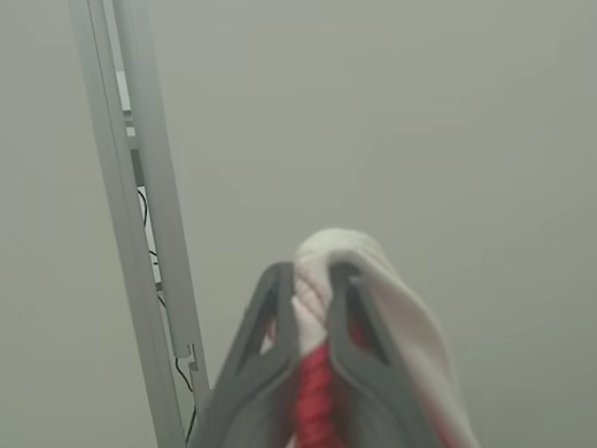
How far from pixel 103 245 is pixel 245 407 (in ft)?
1.946

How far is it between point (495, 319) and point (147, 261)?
19.95 inches

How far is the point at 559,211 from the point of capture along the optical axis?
2.758 feet

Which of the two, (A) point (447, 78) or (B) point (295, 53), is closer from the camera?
(B) point (295, 53)

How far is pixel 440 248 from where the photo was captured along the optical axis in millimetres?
780

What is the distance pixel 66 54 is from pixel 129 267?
0.771ft

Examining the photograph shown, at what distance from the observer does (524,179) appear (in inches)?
31.99

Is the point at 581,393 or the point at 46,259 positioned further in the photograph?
the point at 581,393

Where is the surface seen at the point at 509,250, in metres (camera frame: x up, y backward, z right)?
(-0.041, -0.818, 0.310)

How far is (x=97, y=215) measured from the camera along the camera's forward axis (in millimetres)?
622

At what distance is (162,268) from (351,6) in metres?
0.390

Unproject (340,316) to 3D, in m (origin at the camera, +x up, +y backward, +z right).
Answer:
(-0.015, -0.090, 0.007)

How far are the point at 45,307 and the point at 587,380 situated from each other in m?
0.818

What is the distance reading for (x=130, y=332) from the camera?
648mm

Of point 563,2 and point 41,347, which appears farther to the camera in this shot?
point 563,2

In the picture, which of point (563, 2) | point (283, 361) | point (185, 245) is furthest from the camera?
point (563, 2)

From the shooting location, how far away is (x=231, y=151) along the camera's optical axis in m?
0.669

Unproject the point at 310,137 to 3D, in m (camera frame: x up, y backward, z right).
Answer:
(0.106, -0.699, 0.015)

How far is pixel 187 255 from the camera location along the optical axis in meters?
0.669

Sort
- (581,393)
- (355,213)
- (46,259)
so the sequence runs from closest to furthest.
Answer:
(46,259) → (355,213) → (581,393)

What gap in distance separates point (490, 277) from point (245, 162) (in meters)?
0.401

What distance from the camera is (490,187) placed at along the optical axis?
796mm

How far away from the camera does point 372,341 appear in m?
0.087
